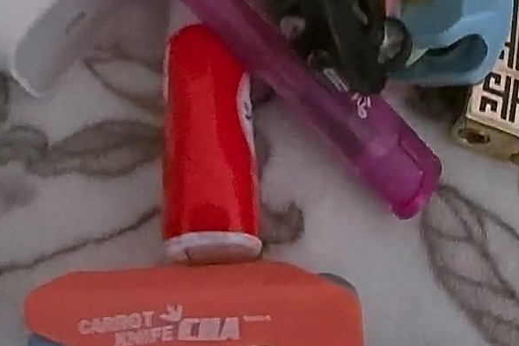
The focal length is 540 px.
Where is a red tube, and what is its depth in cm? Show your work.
Location: (208, 136)
Edges: (165, 141), (253, 136)
Apparent size = √((253 − 165)² + (141 − 136)²) = 88 px
Real size ≈ 1.8 cm
Depth = focal length × real size / apparent size = 540 × 1.8 / 88 = 11.0 cm
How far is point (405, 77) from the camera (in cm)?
12.3
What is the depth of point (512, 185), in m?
0.123
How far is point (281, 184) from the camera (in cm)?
12.9
